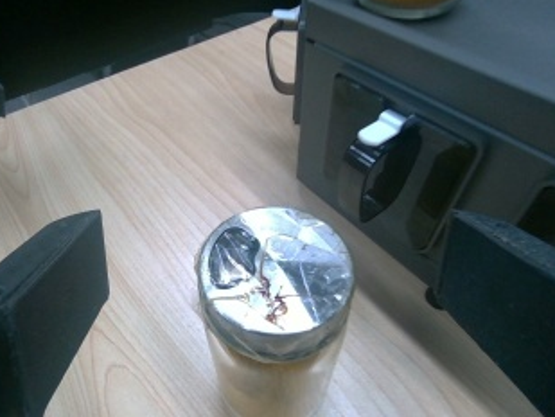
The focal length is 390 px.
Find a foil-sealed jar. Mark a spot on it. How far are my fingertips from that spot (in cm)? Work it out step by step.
Where the fingertips would meet: pixel (269, 224), depth ≈ 11.2 cm
Foil-sealed jar: pixel (277, 243), depth ≈ 14.3 cm
Forward = object depth − fingertip depth = 14.3 − 11.2 = 3.1 cm
Right of the fingertips ≈ 0.5 cm
Down from the fingertips ≈ 0.9 cm
Total distance = √(forward² + right² + down²) = √(3.1² + 0.5² + 0.9²) = 3.3 cm
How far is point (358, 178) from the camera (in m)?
0.19
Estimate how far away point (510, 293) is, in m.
0.07
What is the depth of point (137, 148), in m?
0.38
